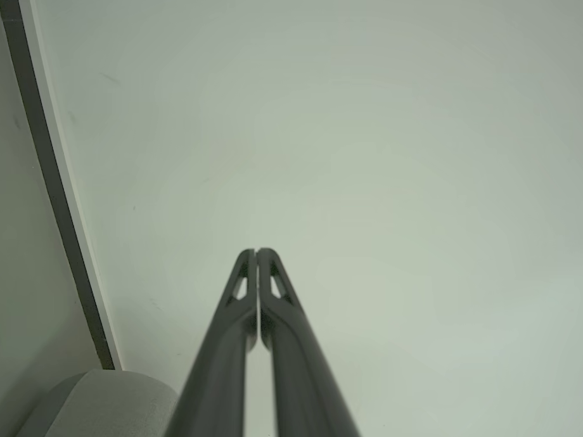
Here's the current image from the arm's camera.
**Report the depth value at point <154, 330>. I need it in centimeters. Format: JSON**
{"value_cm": 82.4}

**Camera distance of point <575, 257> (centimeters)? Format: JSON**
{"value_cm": 82.9}

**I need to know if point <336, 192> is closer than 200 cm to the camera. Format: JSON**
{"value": true}

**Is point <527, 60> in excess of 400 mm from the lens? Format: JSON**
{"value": true}

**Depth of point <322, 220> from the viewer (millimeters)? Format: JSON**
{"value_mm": 731}

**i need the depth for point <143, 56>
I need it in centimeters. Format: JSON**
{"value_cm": 56.0}

